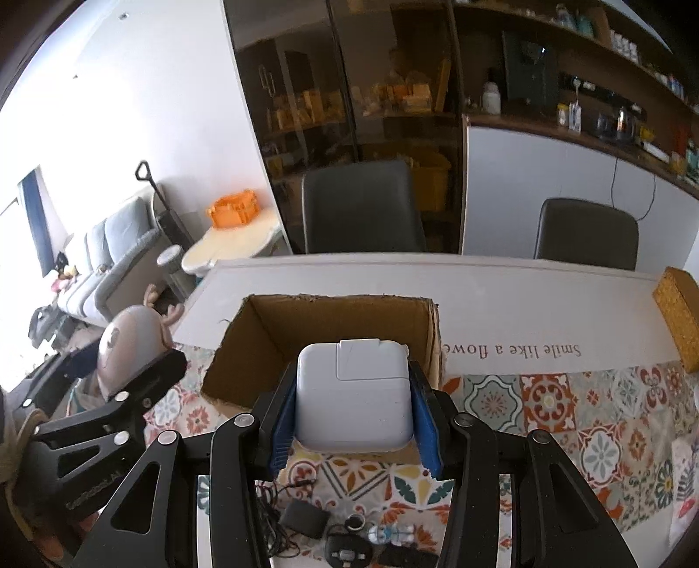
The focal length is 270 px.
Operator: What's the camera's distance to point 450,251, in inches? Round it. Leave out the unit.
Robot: 50
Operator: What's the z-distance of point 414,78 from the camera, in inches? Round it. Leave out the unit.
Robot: 30
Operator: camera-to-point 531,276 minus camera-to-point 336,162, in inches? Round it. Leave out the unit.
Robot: -22
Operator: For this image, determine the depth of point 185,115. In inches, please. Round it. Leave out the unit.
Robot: 46
